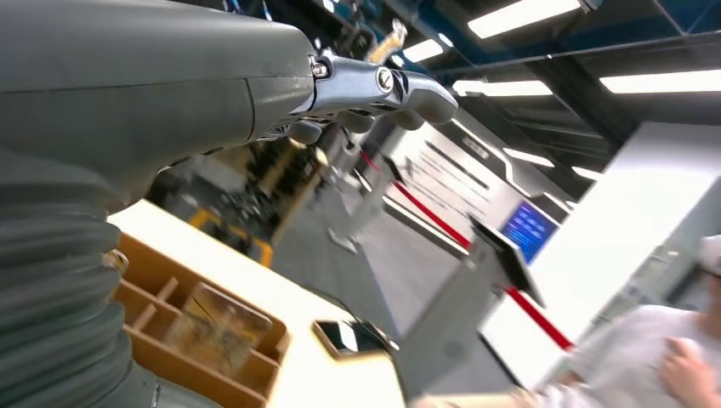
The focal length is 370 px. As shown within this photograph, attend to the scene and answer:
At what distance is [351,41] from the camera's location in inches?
80.79
